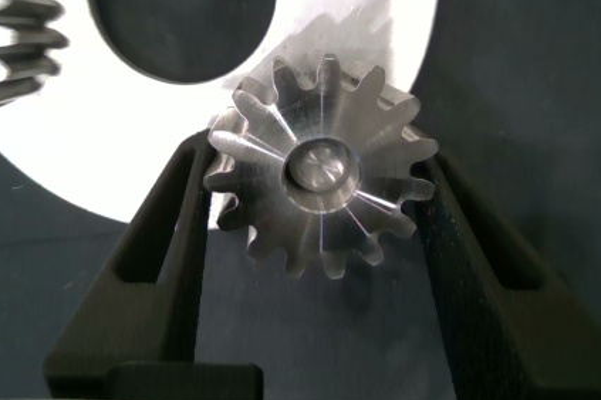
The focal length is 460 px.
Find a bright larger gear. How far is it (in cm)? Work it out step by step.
Pixel: (317, 141)
Opposite edges: (314, 258), (328, 56)
Apparent span = √((328 − 314)² + (258 − 56)²) = 202 px
Real span ≈ 4.4 cm
Distance = focal length × real span / apparent span = 460 × 4.4 / 202 = 10.0 cm
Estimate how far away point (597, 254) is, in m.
0.163
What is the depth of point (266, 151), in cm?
9.9
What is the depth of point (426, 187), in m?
0.101
